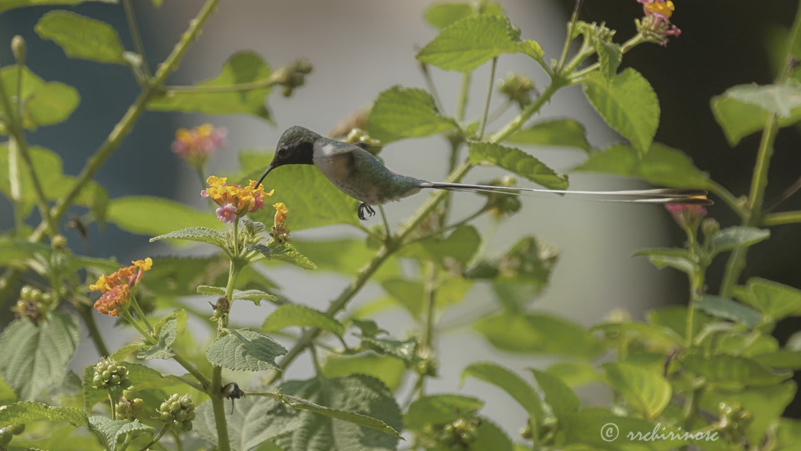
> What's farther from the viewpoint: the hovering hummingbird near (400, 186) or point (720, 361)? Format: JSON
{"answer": "point (720, 361)"}
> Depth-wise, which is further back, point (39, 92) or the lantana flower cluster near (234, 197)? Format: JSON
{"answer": "point (39, 92)"}
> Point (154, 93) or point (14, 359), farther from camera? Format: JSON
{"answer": "point (154, 93)"}
